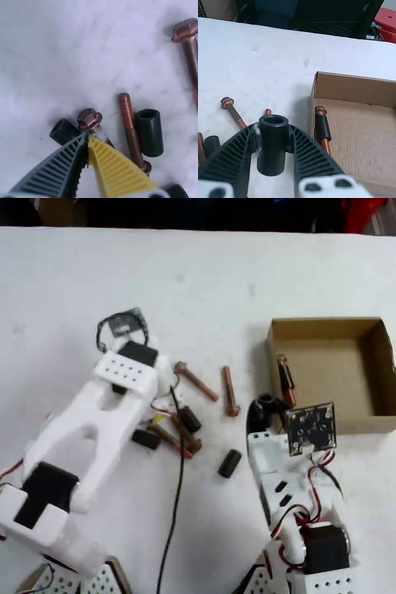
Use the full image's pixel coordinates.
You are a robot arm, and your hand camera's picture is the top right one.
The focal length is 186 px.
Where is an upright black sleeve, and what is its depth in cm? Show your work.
Position in the image: (274, 136)
Edges: (267, 175), (275, 114)
Span in the image = √((275 − 267)² + (175 − 114)²) = 62 px
Physical span ≈ 4.1 cm
Depth = focal length × physical span / span in the image = 186 × 4.1 / 62 = 12.3 cm
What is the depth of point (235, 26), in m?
0.455
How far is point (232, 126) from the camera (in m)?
0.263
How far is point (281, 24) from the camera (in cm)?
48.8
